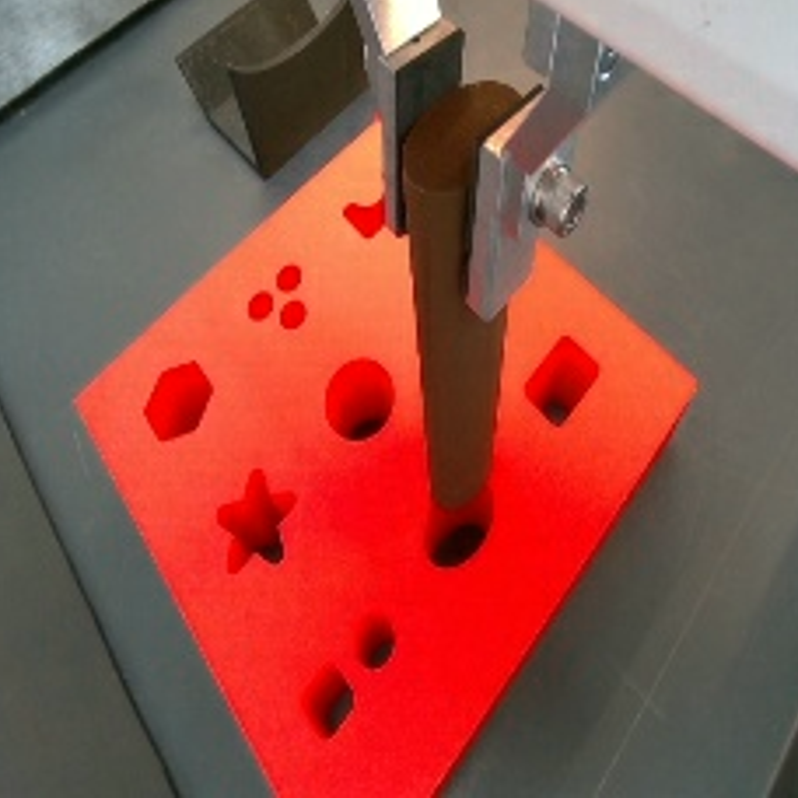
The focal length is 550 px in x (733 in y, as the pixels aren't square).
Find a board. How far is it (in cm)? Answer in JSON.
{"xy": [194, 481], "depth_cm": 26.3}
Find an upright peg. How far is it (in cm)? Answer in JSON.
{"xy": [449, 341], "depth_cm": 15.8}
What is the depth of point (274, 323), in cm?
29.8
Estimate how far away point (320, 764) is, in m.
0.210
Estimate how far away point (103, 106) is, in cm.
46.9
